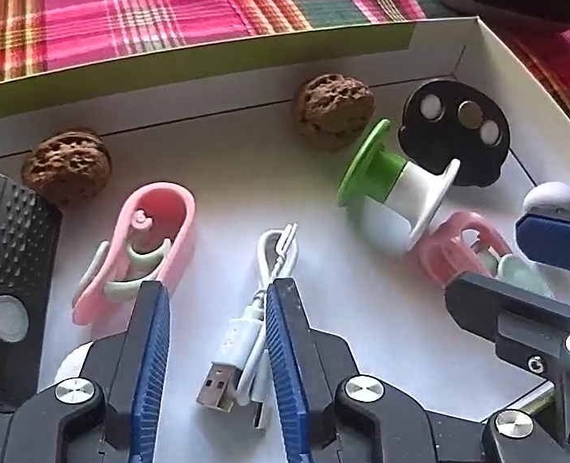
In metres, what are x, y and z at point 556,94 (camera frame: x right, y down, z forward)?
(0.152, -0.069, 0.237)

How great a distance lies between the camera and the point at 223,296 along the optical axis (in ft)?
0.493

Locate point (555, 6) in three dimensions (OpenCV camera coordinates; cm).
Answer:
(16.7, -12.6, 24.4)

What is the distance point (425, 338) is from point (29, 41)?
0.209 m

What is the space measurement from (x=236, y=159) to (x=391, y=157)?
5.7cm

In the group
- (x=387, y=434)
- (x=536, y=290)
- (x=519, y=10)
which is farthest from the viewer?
(x=519, y=10)

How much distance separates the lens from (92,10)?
216 millimetres

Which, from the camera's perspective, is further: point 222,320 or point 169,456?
point 222,320

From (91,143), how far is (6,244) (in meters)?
0.043

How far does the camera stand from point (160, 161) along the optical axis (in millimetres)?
172

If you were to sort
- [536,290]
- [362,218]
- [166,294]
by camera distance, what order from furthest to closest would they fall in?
[362,218], [536,290], [166,294]

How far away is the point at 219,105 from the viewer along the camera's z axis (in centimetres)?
18.3

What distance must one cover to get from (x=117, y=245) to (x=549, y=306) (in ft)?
0.383

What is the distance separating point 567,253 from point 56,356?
0.161 meters

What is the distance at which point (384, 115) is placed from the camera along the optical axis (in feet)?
0.661

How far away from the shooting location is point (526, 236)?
0.512 ft

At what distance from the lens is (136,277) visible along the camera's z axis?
0.137m

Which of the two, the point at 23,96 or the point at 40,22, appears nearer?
the point at 23,96

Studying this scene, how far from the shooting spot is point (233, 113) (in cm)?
18.8

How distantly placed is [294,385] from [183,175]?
0.340 ft

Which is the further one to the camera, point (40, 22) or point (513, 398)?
point (40, 22)

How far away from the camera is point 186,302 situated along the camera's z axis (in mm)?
147

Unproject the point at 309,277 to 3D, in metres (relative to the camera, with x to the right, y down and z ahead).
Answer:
(0.008, 0.015, 0.159)
